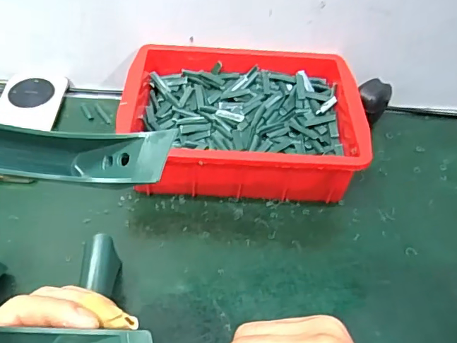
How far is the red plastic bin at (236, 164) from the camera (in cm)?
50.3
